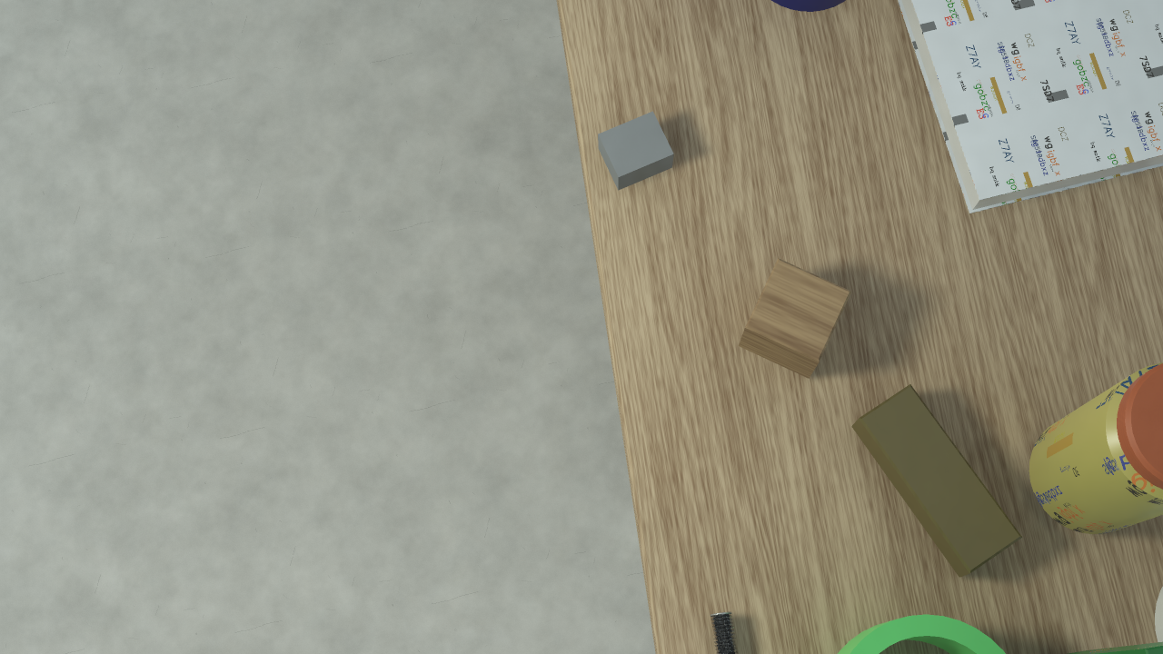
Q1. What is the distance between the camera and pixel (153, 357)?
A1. 1730 millimetres

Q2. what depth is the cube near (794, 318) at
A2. 768 millimetres

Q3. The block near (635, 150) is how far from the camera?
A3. 816 millimetres

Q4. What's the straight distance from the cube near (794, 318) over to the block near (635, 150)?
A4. 135 millimetres

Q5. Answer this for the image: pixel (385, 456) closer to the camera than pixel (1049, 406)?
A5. nope

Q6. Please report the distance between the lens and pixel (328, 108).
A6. 1807 millimetres

